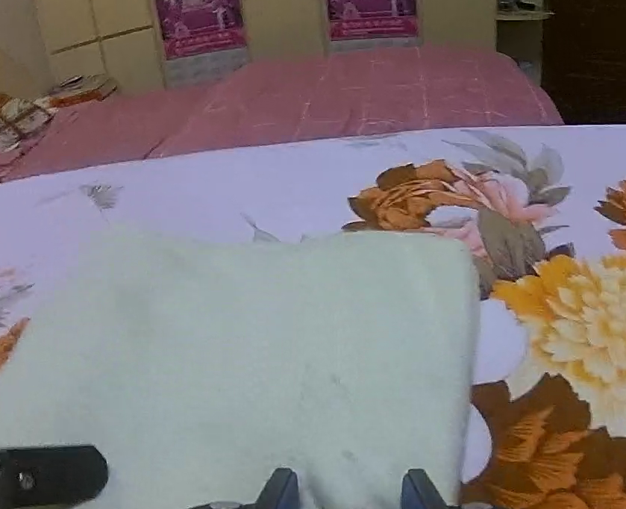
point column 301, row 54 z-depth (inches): 96.0
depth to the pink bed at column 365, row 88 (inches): 60.2
